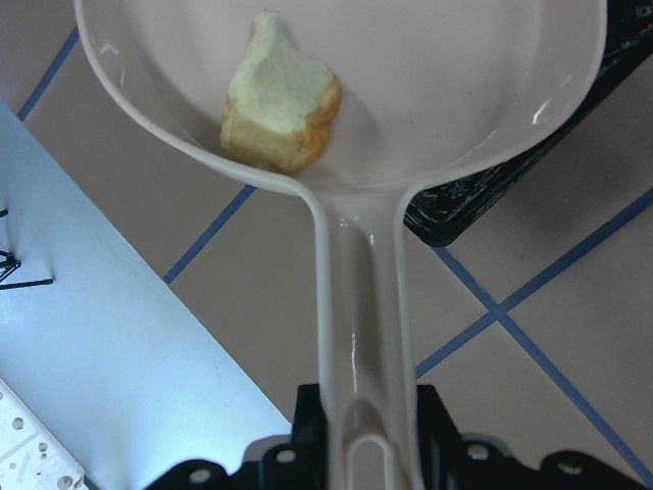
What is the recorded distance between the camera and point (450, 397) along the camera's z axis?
44.2 centimetres

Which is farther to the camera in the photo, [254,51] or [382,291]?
[254,51]

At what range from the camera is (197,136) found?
0.21 metres

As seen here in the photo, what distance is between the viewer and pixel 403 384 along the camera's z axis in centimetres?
13.6

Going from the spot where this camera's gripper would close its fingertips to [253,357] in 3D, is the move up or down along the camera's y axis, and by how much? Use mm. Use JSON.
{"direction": "down", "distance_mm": 58}

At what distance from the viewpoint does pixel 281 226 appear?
0.45 meters

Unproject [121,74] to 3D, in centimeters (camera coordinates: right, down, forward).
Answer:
(-8.2, -6.9, 18.8)

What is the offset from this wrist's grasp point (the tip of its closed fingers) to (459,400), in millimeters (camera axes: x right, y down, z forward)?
(109, 86, 280)

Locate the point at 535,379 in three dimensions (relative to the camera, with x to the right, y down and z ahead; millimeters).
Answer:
(182, 117, 418)

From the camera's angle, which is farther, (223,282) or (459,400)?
(223,282)

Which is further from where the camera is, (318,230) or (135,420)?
(135,420)

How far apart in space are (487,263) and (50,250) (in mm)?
1467

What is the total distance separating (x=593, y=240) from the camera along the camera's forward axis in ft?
1.26

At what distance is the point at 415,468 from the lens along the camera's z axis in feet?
0.43

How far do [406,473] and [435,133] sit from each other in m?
0.15

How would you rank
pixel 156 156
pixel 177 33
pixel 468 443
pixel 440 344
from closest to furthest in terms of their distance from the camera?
pixel 468 443 < pixel 177 33 < pixel 440 344 < pixel 156 156

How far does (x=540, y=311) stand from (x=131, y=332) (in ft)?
4.34

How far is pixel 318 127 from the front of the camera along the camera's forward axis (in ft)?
0.72

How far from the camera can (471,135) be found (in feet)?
0.70

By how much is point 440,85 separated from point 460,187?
0.383 feet

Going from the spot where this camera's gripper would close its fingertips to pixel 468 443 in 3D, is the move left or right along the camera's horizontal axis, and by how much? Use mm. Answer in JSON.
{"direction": "right", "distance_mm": 22}

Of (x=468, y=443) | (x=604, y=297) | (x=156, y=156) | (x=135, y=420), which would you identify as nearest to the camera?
(x=468, y=443)

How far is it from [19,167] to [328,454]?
1645 millimetres

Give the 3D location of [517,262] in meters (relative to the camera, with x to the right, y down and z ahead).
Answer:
(0.161, 0.014, 0.404)

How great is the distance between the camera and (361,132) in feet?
0.73

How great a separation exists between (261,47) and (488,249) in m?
0.27

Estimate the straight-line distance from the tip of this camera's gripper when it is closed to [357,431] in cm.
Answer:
2.8
